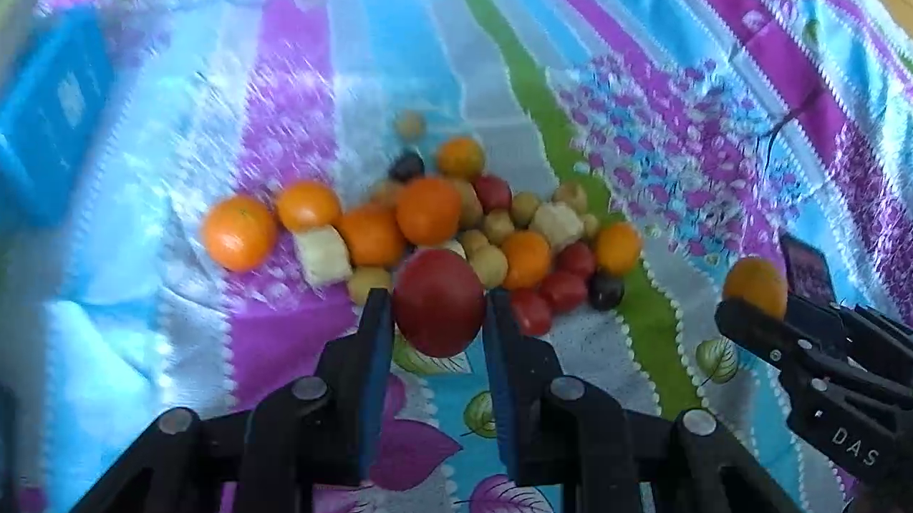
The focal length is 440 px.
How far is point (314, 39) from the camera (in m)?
0.404
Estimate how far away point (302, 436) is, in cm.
6.5
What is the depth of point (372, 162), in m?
0.317
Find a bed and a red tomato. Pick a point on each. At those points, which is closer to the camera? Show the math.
Bed: pixel (690, 46), depth ≈ 52.6 cm
Red tomato: pixel (440, 302), depth ≈ 11.0 cm
Compare the depths: 11.0 < 52.6
Closer to the camera: red tomato
